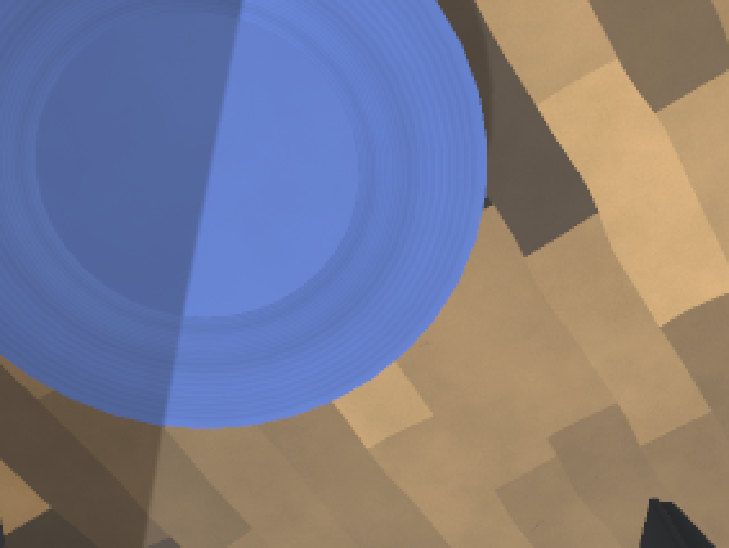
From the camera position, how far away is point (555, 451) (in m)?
0.314

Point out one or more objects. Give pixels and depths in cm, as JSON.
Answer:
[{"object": "plate", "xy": [189, 145], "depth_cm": 23.6}]

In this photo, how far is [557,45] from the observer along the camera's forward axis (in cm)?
23.5

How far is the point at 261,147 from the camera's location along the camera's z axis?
0.783 ft

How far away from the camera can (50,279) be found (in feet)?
0.821

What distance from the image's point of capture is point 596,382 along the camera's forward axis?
11.78 inches
